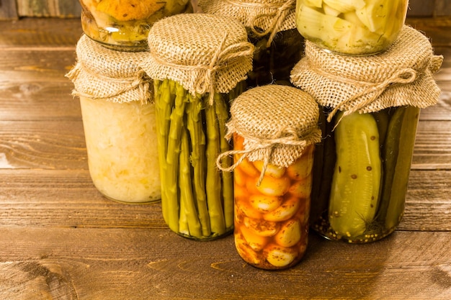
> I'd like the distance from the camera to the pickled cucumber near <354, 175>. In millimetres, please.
In this image, the depth of the pickled cucumber near <354, 175> is roughly 778 millimetres.
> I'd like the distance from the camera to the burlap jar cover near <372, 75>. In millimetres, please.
In this image, the depth of the burlap jar cover near <372, 75> is roughly 731 millimetres.
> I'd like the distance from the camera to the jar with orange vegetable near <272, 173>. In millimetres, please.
In this image, the depth of the jar with orange vegetable near <272, 173> is roughly 738 millimetres.
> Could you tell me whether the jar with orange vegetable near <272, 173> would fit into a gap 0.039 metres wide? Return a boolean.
false
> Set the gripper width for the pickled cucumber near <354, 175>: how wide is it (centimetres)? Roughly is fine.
The pickled cucumber near <354, 175> is roughly 4 centimetres across.
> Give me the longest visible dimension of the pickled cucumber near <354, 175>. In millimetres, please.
The overall length of the pickled cucumber near <354, 175> works out to 101 millimetres.
